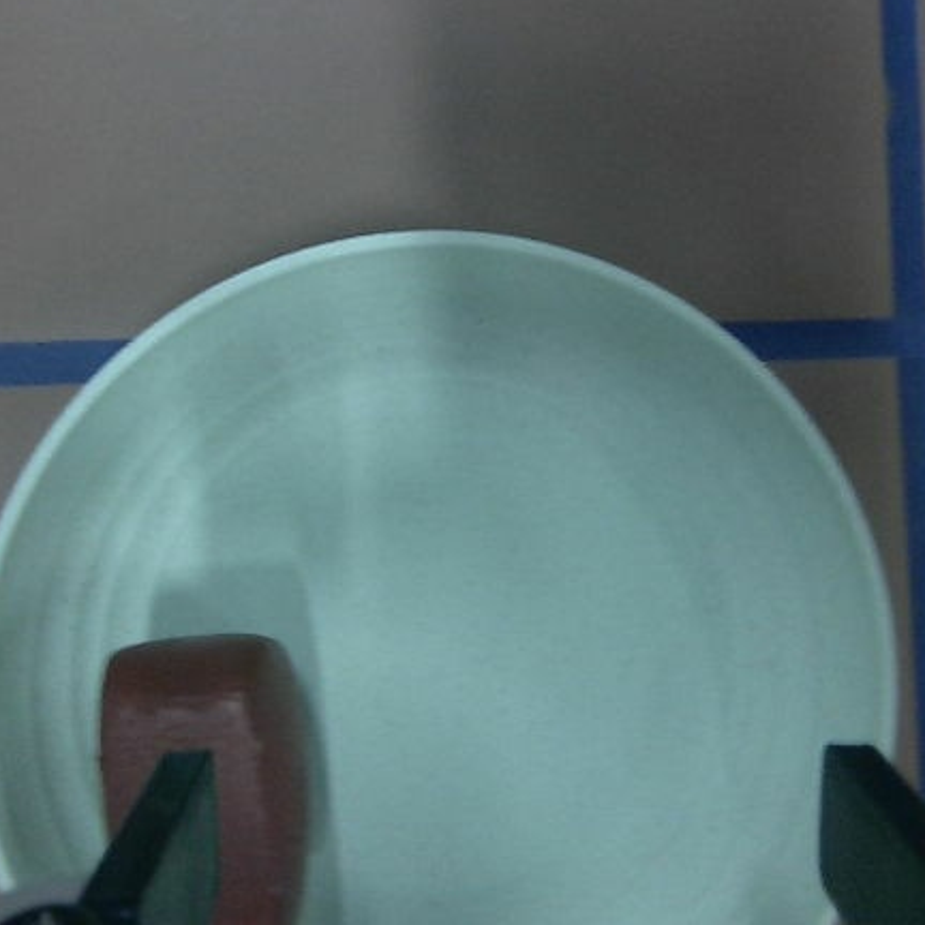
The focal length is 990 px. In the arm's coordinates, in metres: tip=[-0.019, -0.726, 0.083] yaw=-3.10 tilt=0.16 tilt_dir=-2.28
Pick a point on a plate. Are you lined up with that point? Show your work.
Plate: at (549, 544)
Going straight down, the gripper lands at: (455, 664)
Error right in the picture ≈ 0.022 m
Error up in the picture ≈ 0.027 m
Picture right, in the arm's axes = (cos(yaw), sin(yaw)) = (cos(-3.10), sin(-3.10)) = (-0.999, -0.042)
Picture up, in the arm's axes = (-sin(yaw), cos(yaw)) = (0.042, -0.999)
Move = error right × picture right + error up × picture up = 0.022 × (-0.999, -0.042) + 0.027 × (0.042, -0.999) = (-0.021, -0.028) m
Goal = tip + move = (-0.019, -0.726) + (-0.021, -0.028) = (-0.040, -0.754) m
Distance to move = √((-0.021)² + (-0.028)²) = 0.035 m
Lined up (within 0.02 m)? 0.035 ≥ 0.02, so no
